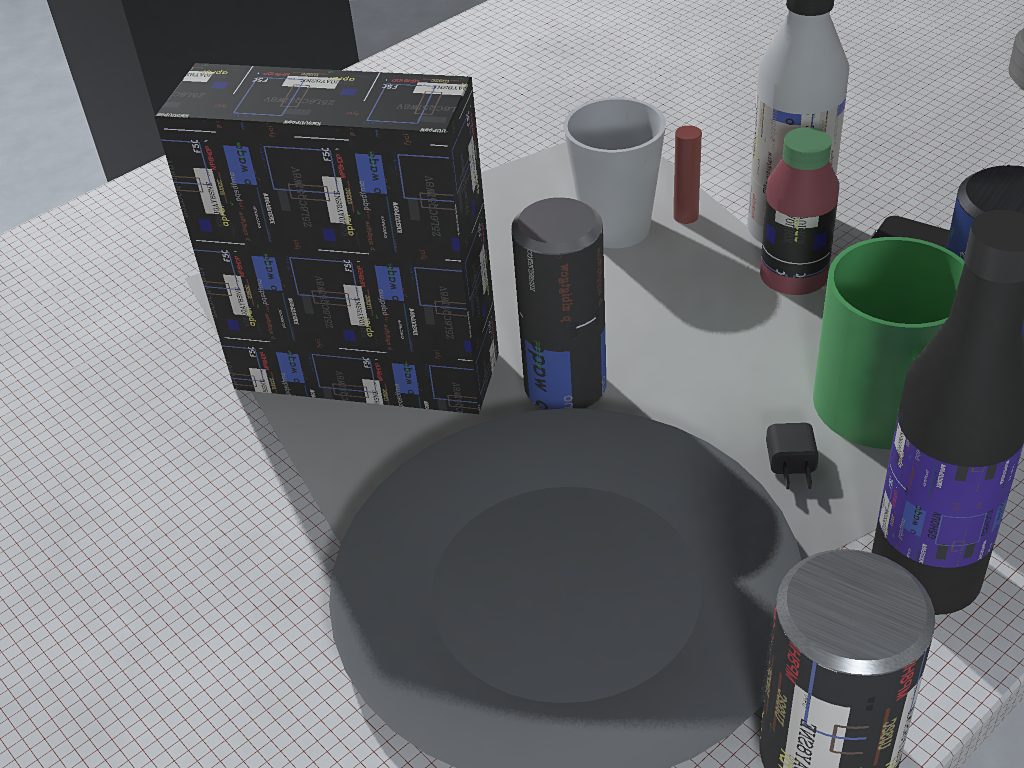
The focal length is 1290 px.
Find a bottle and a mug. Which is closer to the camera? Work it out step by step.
Bottle: pixel (800, 215), depth ≈ 84.2 cm
Mug: pixel (874, 346), depth ≈ 72.8 cm
Comparison: 72.8 < 84.2
Closer: mug
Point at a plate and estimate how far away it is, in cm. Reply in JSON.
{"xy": [562, 593], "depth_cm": 70.9}
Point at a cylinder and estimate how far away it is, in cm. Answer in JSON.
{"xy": [687, 174], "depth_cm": 92.5}
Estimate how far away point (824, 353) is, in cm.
77.0
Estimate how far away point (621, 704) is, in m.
0.652
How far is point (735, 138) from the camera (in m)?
1.035
